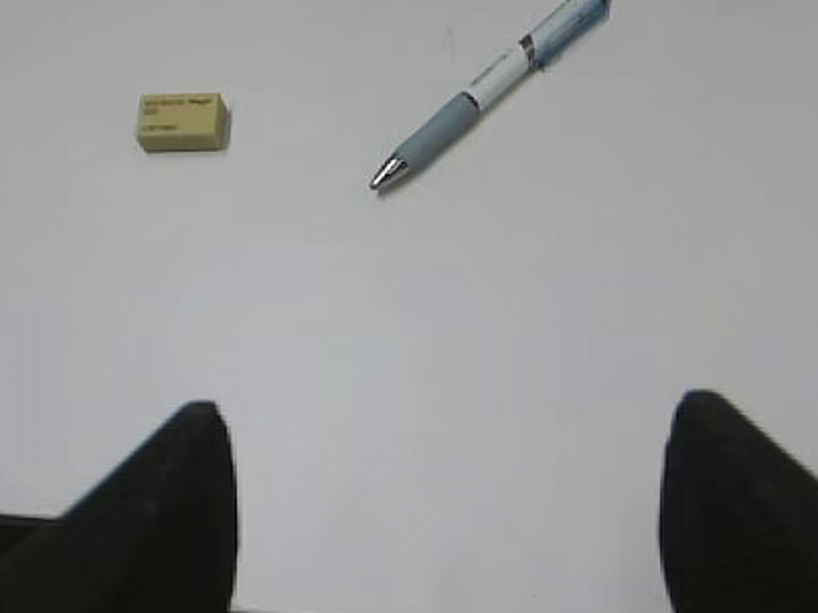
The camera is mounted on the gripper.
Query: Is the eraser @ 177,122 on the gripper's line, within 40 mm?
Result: No.
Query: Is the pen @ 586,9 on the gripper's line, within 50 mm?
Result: No.
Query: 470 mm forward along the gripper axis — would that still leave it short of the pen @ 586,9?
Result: No.
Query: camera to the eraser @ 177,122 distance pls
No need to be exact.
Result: Roughly 391 mm.
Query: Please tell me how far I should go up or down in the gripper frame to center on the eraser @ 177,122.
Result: 37 mm down.
